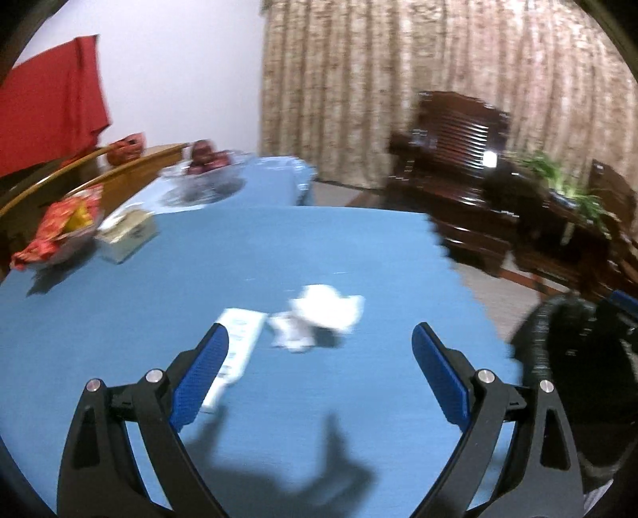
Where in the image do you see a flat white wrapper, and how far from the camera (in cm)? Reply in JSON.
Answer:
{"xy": [235, 355], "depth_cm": 22.8}

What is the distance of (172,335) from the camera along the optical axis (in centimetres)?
24.5

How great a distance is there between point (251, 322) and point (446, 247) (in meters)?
1.313

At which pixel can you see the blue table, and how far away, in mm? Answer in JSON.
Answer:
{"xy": [279, 255], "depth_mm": 382}

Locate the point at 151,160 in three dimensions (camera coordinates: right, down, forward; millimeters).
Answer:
(-916, -550, 1013)

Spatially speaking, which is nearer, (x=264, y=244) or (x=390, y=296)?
(x=390, y=296)

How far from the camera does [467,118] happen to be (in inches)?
51.65

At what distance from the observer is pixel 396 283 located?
339mm

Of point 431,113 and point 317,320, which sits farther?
point 431,113

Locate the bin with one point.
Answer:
[574, 359]

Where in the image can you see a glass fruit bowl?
(207, 167)

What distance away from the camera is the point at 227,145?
194.6 centimetres

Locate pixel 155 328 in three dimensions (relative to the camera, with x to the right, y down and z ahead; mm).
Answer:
(-208, 84, 250)

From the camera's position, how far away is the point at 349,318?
0.268 meters

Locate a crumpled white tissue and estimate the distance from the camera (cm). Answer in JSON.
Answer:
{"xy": [323, 317], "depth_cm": 23.4}

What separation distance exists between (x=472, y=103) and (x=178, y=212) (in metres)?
1.911

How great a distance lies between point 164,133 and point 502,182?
2204 millimetres

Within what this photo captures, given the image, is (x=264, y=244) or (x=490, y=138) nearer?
(x=264, y=244)

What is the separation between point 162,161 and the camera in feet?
3.537

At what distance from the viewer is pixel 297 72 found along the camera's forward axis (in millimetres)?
1796

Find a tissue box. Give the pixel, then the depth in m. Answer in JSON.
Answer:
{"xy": [128, 231], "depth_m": 0.349}

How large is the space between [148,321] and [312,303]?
220 millimetres

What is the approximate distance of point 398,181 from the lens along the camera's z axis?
121.4 centimetres
